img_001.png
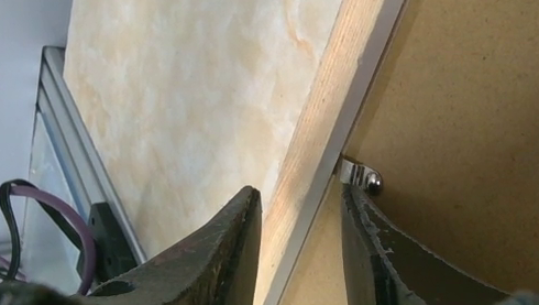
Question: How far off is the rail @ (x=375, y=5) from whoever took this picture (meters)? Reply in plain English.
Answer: The range from the camera to the rail @ (x=375, y=5) is 0.126 m.

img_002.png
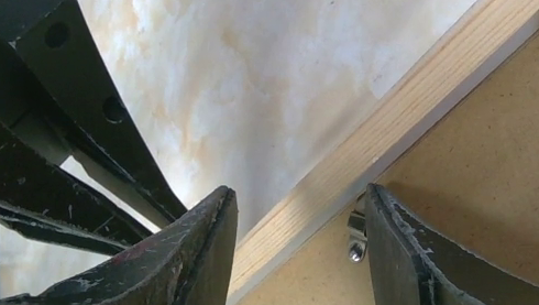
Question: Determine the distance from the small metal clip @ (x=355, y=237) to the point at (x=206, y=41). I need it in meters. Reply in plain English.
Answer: As the crow flies, the small metal clip @ (x=355, y=237) to the point at (x=206, y=41) is 0.145 m.

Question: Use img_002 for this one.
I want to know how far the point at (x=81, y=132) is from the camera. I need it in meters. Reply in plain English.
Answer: The point at (x=81, y=132) lies at roughly 0.157 m from the camera.

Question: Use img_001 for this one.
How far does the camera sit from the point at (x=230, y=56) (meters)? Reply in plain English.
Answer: From where the picture was taken, the point at (x=230, y=56) is about 0.223 m away.

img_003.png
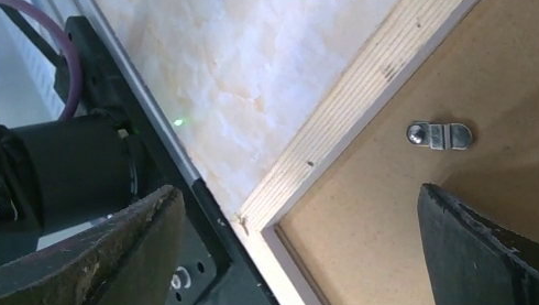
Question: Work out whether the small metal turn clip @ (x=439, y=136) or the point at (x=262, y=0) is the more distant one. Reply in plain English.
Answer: Of the two, the small metal turn clip @ (x=439, y=136) and the point at (x=262, y=0), the farther is the point at (x=262, y=0).

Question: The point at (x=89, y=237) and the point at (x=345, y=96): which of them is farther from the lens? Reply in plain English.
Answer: Between the point at (x=89, y=237) and the point at (x=345, y=96), the greater distance from the camera belongs to the point at (x=345, y=96).

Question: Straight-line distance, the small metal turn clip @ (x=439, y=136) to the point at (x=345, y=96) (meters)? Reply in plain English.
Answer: The vector from the small metal turn clip @ (x=439, y=136) to the point at (x=345, y=96) has a length of 0.033 m.

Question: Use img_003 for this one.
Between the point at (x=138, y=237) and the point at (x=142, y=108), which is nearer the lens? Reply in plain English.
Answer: From the camera's viewpoint, the closer of the point at (x=142, y=108) and the point at (x=138, y=237) is the point at (x=138, y=237).

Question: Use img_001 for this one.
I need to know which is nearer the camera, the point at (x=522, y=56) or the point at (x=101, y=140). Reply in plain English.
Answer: Of the point at (x=522, y=56) and the point at (x=101, y=140), nearest the camera position is the point at (x=522, y=56).

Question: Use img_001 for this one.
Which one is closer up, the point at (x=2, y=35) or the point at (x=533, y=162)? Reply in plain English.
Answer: Between the point at (x=2, y=35) and the point at (x=533, y=162), the one that comes first in depth is the point at (x=533, y=162).

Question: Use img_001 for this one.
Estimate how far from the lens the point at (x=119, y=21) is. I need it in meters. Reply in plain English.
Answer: The camera is separated from the point at (x=119, y=21) by 0.332 m.

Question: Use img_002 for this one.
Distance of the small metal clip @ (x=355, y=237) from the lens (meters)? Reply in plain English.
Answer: The z-distance from the camera to the small metal clip @ (x=355, y=237) is 0.160 m.

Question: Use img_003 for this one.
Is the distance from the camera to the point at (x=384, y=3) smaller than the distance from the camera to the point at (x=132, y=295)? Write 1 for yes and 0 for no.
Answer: 0

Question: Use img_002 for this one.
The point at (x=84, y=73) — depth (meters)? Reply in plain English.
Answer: In camera coordinates, the point at (x=84, y=73) has a depth of 0.144 m.

